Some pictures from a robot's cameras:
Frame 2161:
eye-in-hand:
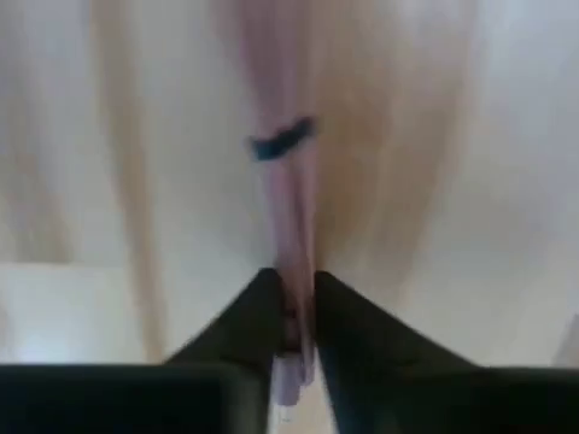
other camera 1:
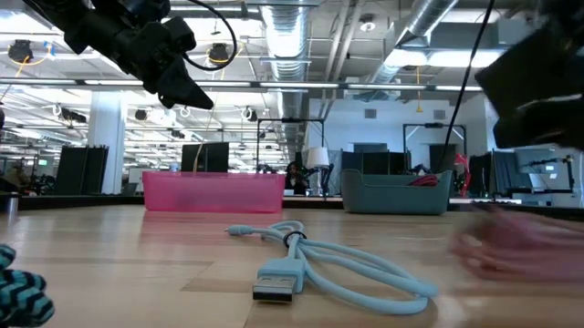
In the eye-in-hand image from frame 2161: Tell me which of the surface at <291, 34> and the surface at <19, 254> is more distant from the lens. surface at <19, 254>
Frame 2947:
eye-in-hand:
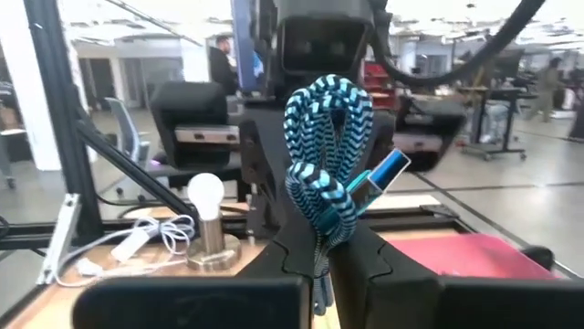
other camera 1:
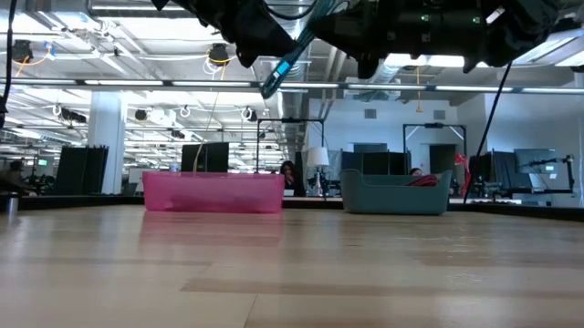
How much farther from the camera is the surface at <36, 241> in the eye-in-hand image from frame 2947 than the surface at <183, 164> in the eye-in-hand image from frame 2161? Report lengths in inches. 18.2
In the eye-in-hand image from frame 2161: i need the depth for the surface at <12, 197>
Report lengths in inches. 4.3
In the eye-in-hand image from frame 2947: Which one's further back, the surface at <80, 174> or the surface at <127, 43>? surface at <127, 43>
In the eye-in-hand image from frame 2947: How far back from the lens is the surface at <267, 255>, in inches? 2.7
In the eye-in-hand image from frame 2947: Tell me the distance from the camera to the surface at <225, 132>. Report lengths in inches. 7.2
